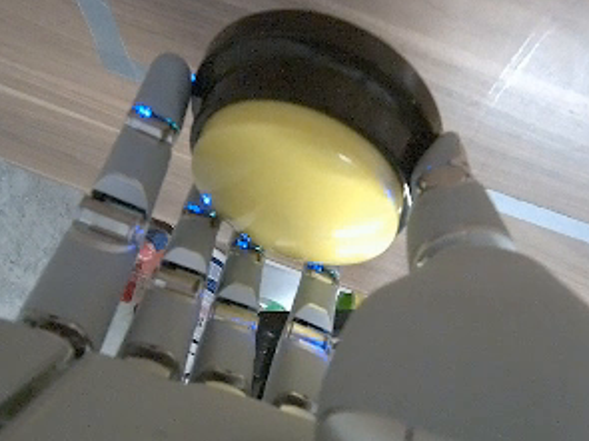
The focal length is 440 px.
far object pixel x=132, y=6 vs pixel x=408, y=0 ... pixel x=132, y=6
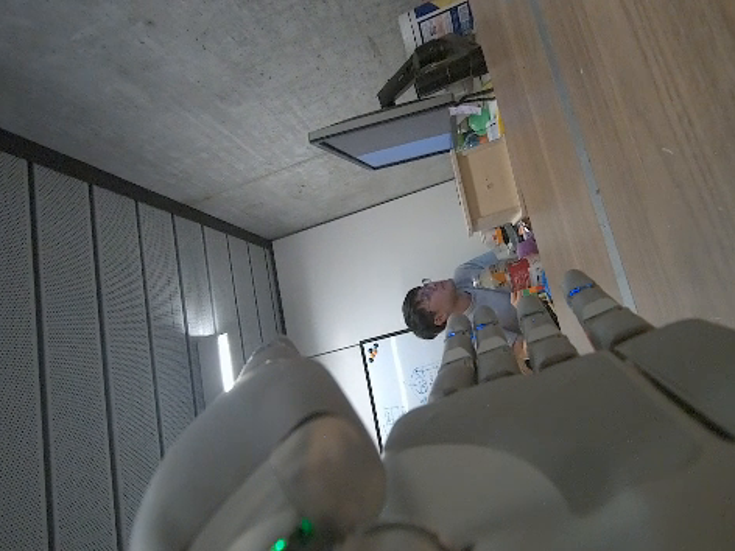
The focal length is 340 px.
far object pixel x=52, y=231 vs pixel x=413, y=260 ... pixel x=413, y=260
